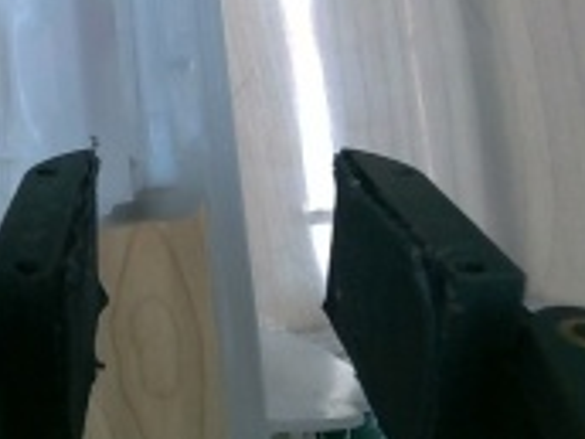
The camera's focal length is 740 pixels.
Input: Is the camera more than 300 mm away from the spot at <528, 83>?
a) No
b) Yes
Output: a)
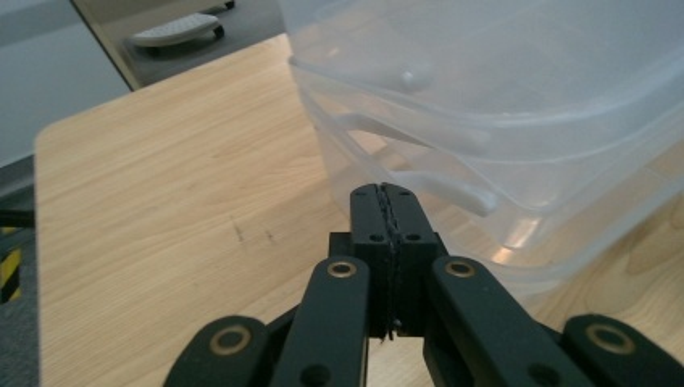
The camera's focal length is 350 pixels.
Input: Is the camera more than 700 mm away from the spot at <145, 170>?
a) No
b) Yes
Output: a)
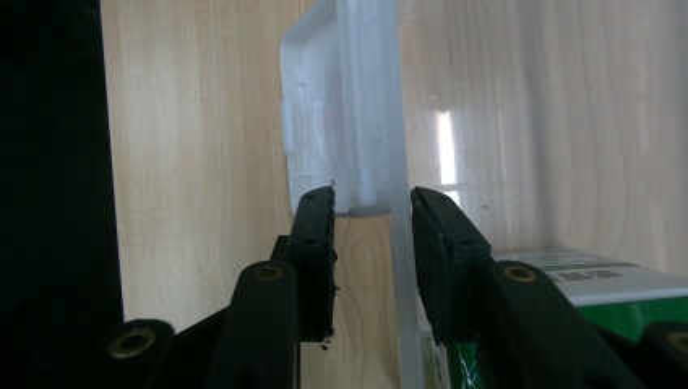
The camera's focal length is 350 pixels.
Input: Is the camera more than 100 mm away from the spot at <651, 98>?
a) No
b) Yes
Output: b)
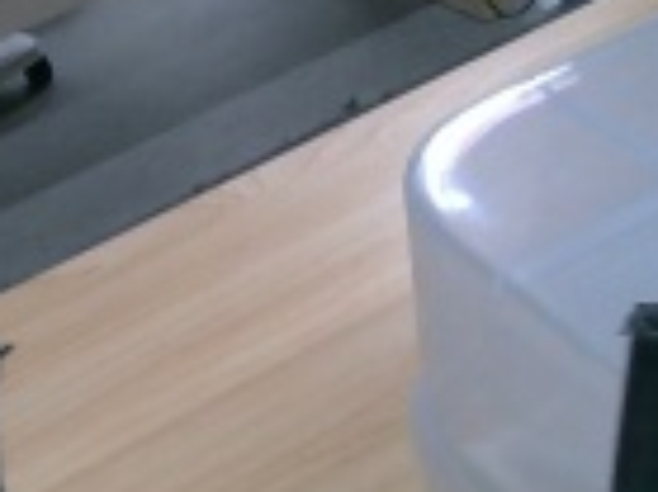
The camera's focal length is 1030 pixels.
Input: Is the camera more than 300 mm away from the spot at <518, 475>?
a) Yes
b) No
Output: b)
